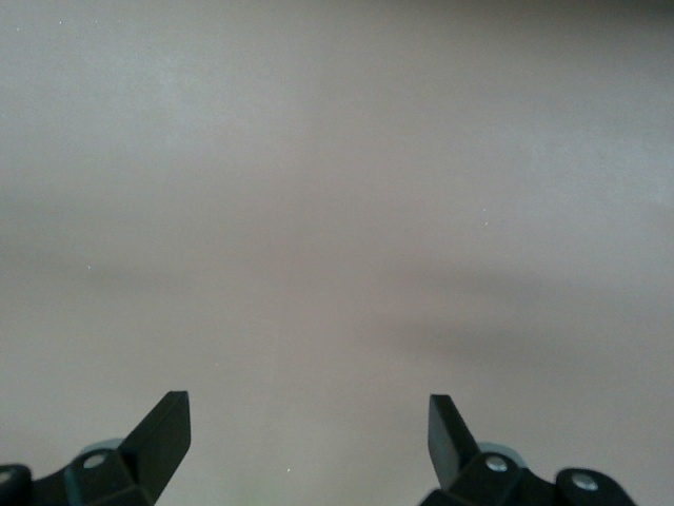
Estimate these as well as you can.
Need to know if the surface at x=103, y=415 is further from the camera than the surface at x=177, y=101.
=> yes
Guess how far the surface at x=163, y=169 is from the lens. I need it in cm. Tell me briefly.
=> It's roughly 54.4 cm from the lens.
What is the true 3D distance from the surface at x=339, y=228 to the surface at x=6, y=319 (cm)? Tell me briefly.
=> The distance is about 50.9 cm.
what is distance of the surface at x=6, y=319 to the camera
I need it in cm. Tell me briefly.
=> Approximately 59.5 cm.
